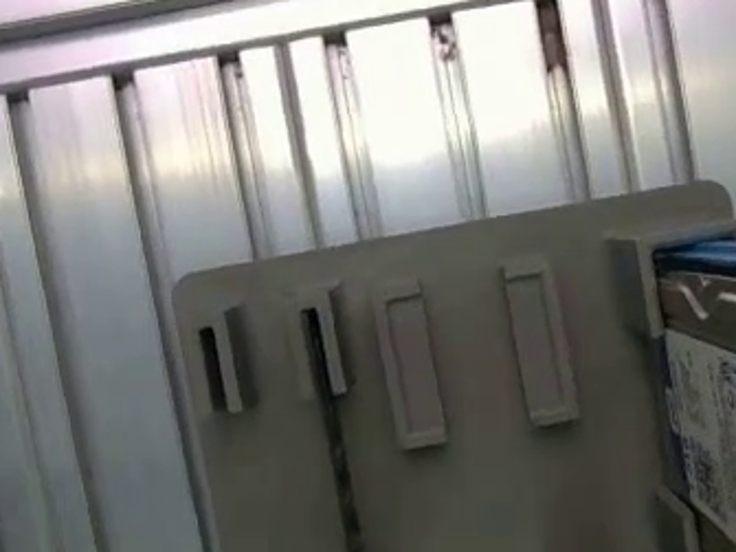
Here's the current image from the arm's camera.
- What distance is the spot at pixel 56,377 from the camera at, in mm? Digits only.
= 335
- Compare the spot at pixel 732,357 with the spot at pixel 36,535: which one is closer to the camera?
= spot at pixel 732,357
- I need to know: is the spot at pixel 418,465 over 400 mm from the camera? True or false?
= False.
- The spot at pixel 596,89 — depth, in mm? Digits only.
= 317
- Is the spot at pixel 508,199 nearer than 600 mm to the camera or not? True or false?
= True.
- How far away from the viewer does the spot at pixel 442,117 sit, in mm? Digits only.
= 322
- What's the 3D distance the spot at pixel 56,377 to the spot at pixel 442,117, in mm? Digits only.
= 174
